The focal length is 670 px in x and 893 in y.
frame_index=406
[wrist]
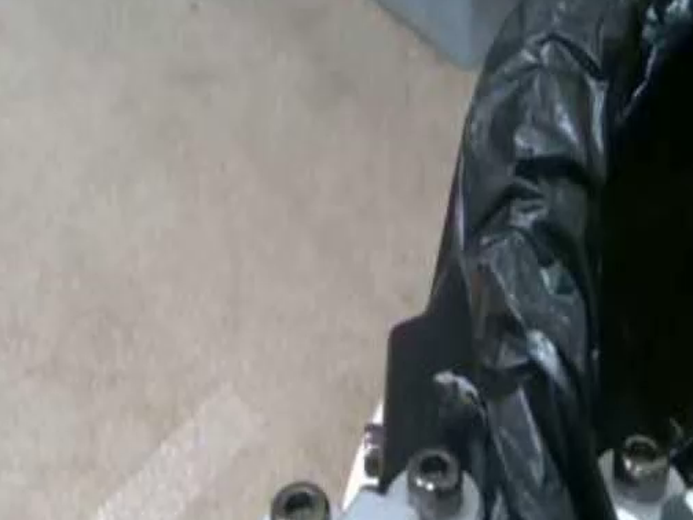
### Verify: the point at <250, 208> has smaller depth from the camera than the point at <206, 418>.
No.

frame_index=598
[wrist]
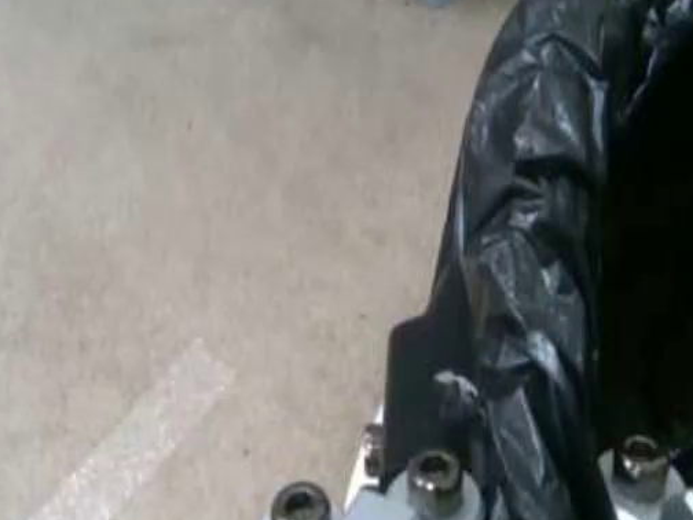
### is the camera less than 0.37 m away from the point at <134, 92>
No.

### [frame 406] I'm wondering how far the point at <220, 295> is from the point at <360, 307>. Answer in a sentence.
The vector from the point at <360, 307> to the point at <220, 295> has a length of 0.119 m.

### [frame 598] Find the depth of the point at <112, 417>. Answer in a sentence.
The camera depth at the point at <112, 417> is 0.512 m.

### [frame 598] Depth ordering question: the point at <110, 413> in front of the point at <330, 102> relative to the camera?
Yes.

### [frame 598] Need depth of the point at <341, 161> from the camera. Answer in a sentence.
Along the camera's viewing axis, the point at <341, 161> is 0.600 m out.

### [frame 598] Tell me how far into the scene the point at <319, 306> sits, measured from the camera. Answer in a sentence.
The distance from the camera to the point at <319, 306> is 0.534 m.

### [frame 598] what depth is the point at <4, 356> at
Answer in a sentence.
The depth of the point at <4, 356> is 0.550 m.

